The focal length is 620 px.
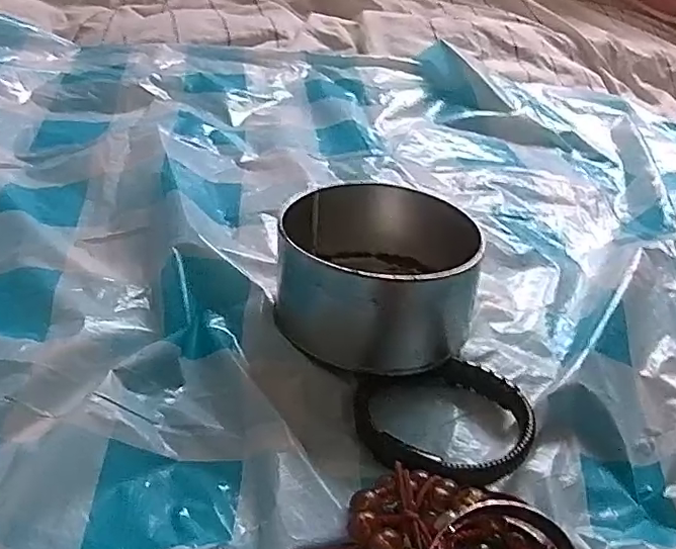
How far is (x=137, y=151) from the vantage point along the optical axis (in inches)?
15.73

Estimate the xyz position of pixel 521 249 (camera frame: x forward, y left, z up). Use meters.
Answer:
(0.388, -0.118, 0.019)

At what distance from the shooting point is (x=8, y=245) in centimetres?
30.9

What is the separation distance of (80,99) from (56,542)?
0.404 meters

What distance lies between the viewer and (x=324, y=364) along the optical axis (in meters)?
0.276

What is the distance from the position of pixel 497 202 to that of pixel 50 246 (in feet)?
0.964

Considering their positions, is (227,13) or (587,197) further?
(227,13)

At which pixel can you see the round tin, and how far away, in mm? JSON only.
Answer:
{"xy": [375, 281], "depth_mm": 252}

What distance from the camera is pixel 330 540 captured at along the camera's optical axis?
8.17 inches

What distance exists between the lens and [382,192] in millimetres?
321

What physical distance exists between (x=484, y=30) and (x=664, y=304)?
48.2cm

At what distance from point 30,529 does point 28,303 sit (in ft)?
0.409

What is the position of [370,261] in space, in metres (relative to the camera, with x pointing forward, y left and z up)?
(0.326, -0.017, 0.007)

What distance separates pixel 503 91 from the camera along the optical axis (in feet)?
1.922

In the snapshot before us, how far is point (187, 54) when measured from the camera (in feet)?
1.921

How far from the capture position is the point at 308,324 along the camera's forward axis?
268mm

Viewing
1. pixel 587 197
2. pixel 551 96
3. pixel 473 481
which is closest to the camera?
pixel 473 481

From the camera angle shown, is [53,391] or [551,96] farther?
[551,96]

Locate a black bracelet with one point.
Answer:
(443, 420)
